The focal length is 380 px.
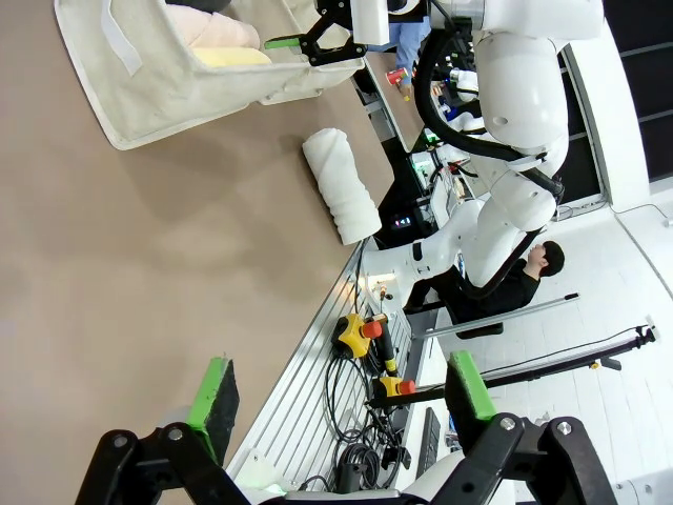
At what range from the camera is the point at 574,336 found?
2813mm

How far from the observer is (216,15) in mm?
409

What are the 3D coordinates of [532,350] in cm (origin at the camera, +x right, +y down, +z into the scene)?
(171.9, 80.6, 296.3)

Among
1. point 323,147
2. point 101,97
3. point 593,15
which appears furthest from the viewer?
point 323,147

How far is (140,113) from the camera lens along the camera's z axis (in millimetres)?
310

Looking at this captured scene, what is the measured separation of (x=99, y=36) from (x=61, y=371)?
303 millimetres

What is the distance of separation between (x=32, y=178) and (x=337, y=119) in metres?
0.72

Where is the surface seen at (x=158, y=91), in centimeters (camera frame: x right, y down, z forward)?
(-15.8, -14.9, 29.2)

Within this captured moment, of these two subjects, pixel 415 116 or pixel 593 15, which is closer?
pixel 593 15

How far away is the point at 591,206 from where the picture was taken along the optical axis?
380.8 centimetres

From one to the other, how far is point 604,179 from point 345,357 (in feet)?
14.10

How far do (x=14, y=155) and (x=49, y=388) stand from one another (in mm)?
194

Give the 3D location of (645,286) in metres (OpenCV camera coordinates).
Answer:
(2.882, 0.262, 2.712)

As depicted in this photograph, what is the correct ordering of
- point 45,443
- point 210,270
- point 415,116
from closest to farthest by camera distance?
point 45,443
point 210,270
point 415,116

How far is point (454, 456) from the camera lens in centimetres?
38.5

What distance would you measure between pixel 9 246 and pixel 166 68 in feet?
0.64

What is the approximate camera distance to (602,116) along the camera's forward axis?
323.4 centimetres

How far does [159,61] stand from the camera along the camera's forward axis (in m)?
0.27

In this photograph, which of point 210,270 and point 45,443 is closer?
point 45,443

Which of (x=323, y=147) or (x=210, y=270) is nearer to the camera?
(x=210, y=270)

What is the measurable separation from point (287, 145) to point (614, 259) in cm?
391.8

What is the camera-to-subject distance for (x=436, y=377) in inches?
52.35

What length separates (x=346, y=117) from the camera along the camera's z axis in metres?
0.93
